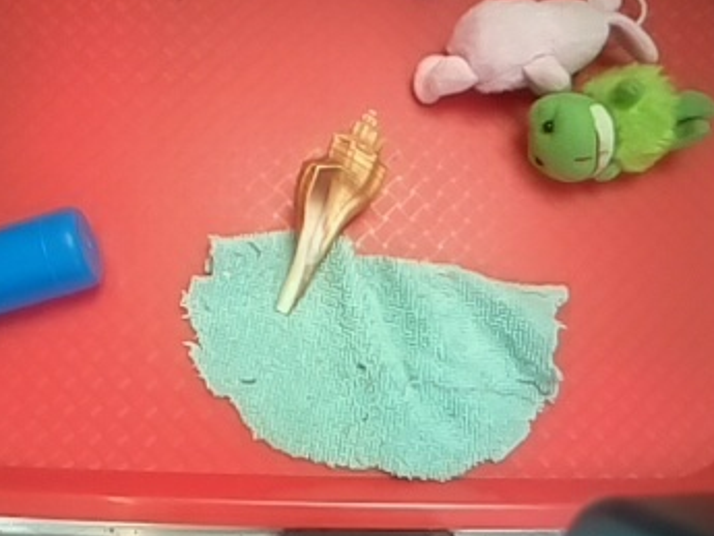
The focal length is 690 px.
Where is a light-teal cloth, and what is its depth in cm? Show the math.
Position in the image: (381, 354)
Endpoints: (187, 318), (552, 399)
Size in pixels = √((552 - 187)² + (399 - 318)²) = 374 px
Physical size ≈ 15.6 cm
Distance = focal length × physical size / size in pixels = 690 × 15.6 / 374 = 28.8 cm
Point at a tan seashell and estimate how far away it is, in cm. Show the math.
Position in the image: (334, 193)
Endpoints: (295, 188), (347, 227)
Size in pixels = √((347 - 295)² + (227 - 188)²) = 65 px
Physical size ≈ 2.6 cm
Distance = focal length × physical size / size in pixels = 690 × 2.6 / 65 = 27.6 cm
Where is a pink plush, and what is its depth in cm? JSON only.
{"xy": [537, 38], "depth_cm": 26.9}
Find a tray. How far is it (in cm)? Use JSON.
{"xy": [90, 5], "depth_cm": 29.5}
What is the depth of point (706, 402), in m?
0.288
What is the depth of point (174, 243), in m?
0.288
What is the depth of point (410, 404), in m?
0.281
